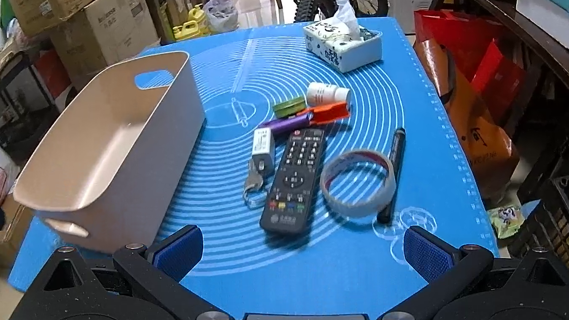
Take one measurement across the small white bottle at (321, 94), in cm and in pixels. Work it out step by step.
Real size ~ 6.4 cm
Endpoints: (305, 94), (349, 94)
Size in pixels = 349 - 305 = 44 px
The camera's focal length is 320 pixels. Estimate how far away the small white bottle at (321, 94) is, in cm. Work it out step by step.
Depth = focal length * real size / size in pixels = 320 * 6.4 / 44 = 46.5 cm
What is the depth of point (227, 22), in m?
1.820
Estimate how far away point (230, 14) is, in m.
1.814
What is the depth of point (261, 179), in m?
0.393
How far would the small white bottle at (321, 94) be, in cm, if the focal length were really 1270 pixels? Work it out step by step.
Depth = focal length * real size / size in pixels = 1270 * 6.4 / 44 = 184.7 cm
